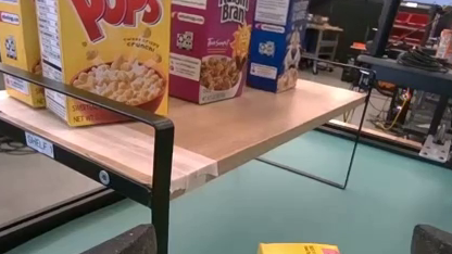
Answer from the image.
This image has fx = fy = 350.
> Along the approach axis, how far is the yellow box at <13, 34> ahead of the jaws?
The yellow box at <13, 34>: 15.4 centimeters.
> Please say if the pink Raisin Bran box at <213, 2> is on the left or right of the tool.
Easy: left.
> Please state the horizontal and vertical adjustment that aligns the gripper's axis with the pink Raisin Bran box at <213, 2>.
Shift 4.4 centimeters to the left and 9.3 centimeters up.
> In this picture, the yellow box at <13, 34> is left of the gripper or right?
Going by the photo, left.
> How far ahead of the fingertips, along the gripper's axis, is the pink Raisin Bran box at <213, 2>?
21.8 centimeters ahead.
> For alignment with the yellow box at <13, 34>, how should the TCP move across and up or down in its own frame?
To line the gripper up with the yellow box at <13, 34> in its own frame, it should move 17.1 centimeters to the left and 6.7 centimeters up.
